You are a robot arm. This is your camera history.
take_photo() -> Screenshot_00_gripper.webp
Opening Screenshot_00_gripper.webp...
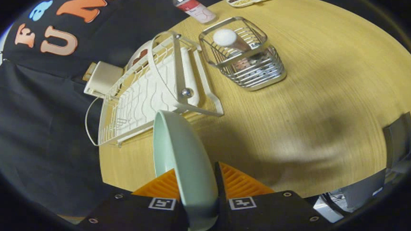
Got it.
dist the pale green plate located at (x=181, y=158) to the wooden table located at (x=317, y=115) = 17.3 cm
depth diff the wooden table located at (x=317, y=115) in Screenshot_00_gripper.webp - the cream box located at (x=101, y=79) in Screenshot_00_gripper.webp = -40.6 cm
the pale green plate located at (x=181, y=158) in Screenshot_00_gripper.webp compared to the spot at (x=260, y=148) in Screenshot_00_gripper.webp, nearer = the pale green plate located at (x=181, y=158) in Screenshot_00_gripper.webp
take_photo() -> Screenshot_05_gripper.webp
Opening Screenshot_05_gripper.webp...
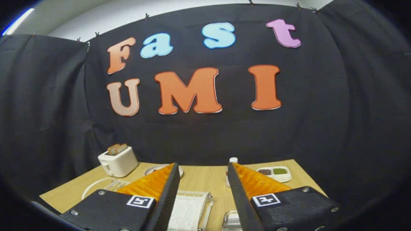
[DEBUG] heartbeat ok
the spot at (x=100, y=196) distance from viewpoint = 6.0 cm
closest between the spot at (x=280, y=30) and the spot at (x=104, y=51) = the spot at (x=280, y=30)
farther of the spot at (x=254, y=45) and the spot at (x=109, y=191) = the spot at (x=254, y=45)
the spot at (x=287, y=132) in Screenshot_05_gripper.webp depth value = 64.1 cm
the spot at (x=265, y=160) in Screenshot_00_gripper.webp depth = 18.8 cm
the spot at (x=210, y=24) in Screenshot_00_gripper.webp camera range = 36.5 cm
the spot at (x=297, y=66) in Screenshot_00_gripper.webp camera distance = 18.6 cm
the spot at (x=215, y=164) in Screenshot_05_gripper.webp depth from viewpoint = 72.6 cm
